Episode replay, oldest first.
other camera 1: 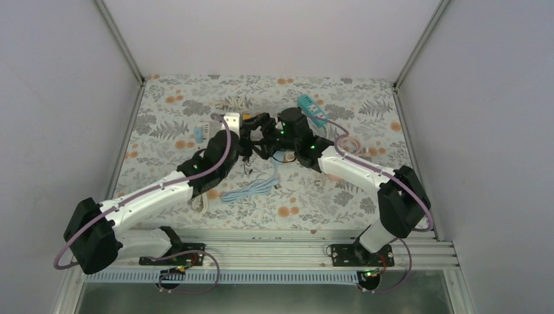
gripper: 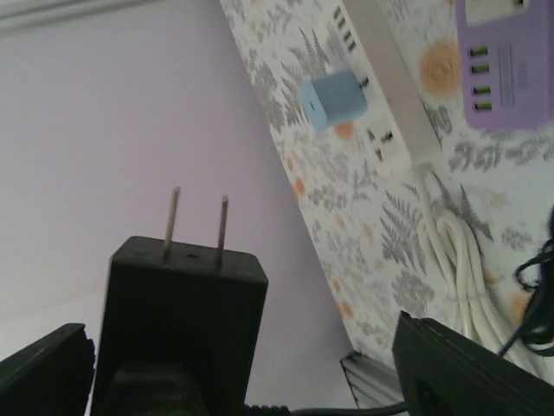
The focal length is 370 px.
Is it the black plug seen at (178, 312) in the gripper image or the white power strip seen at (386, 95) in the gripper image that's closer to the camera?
the black plug
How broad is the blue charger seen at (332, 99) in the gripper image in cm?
roughly 5.2 cm
